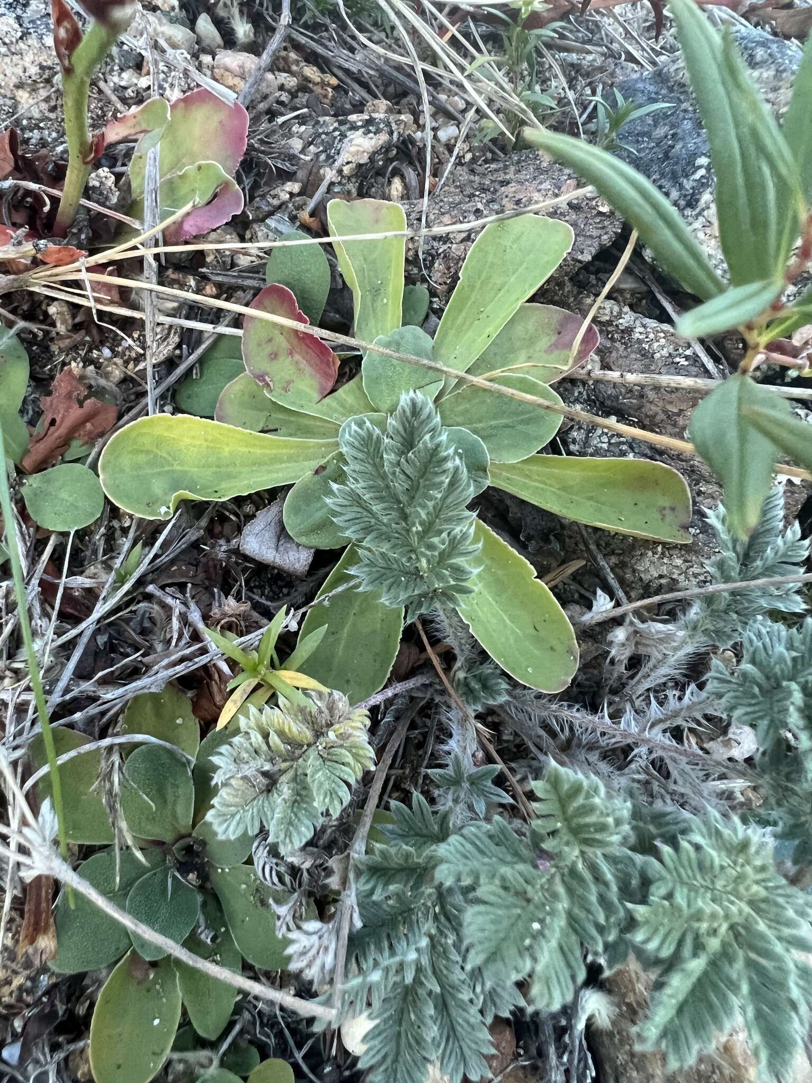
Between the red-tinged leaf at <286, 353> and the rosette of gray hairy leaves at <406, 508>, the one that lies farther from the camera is the red-tinged leaf.
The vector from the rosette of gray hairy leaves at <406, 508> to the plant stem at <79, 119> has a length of 9.0 centimeters.
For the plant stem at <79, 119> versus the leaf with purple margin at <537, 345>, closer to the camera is the plant stem.
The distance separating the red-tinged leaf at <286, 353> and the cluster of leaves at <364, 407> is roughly 1.9 centimeters.
